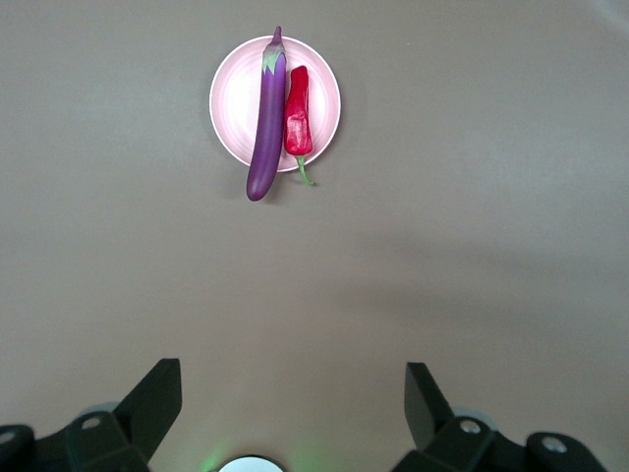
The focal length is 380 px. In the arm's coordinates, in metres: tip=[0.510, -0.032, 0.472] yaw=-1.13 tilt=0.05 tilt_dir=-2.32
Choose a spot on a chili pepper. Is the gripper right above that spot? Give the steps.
Chili pepper: pixel (298, 140)
Going straight down, the gripper lands at: (306, 239)
Gap right in the picture ≈ -0.008 m
Gap up in the picture ≈ 0.155 m
Picture right, in the arm's axes = (cos(yaw), sin(yaw)) = (cos(-1.13), sin(-1.13)) = (0.427, -0.904)
Picture up, in the arm's axes = (-sin(yaw), cos(yaw)) = (0.904, 0.427)
Move = gap right × picture right + gap up × picture up = -0.008 × (0.427, -0.904) + 0.155 × (0.904, 0.427) = (0.137, 0.073) m
New position = tip + move = (0.510, -0.032) + (0.137, 0.073) = (0.647, 0.041) m
Length of the move = √(0.137² + 0.073²) = 0.155 m
Lined up (within 0.02 m)? 0.155 ≥ 0.02, so no
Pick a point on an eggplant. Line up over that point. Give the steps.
Eggplant: pixel (269, 133)
Going straight down, the gripper lands at: (306, 239)
Gap right in the picture ≈ -0.048 m
Gap up in the picture ≈ 0.164 m
Picture right, in the arm's axes = (cos(yaw), sin(yaw)) = (cos(-1.13), sin(-1.13)) = (0.427, -0.904)
Picture up, in the arm's axes = (-sin(yaw), cos(yaw)) = (0.904, 0.427)
Move = gap right × picture right + gap up × picture up = -0.048 × (0.427, -0.904) + 0.164 × (0.904, 0.427) = (0.128, 0.113) m
New position = tip + move = (0.510, -0.032) + (0.128, 0.113) = (0.638, 0.081) m
Length of the move = √(0.128² + 0.113²) = 0.171 m
Lined up already (within 0.02 m)? 0.171 ≥ 0.02, so no
